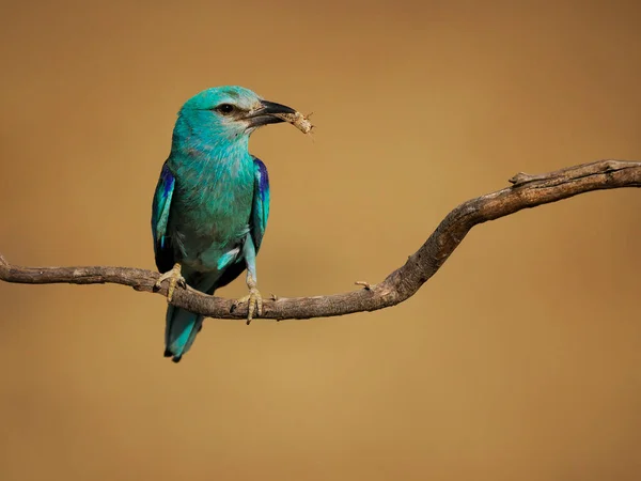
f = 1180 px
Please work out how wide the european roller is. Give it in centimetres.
approx. 11.1 centimetres
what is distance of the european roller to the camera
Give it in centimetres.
approx. 113.9 centimetres
